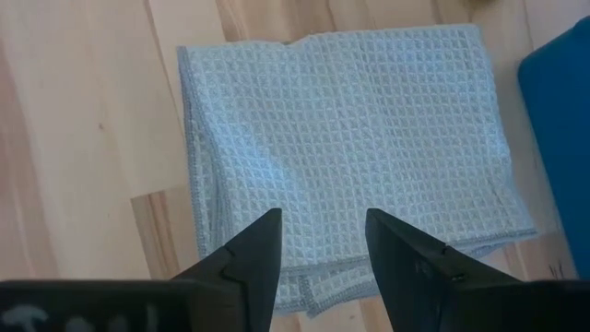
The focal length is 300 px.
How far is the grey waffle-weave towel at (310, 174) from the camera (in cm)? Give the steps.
Real size ≈ 22.4 cm
Opposite edges: (190, 186), (509, 155)
Size in the image = √((509 − 190)² + (186 − 155)²) = 321 px
Distance = focal length × real size ÷ size in the image = 300 × 22.4 ÷ 321 = 20.9 cm
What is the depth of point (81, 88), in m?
0.195
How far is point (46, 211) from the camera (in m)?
0.191
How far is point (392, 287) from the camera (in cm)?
8.3
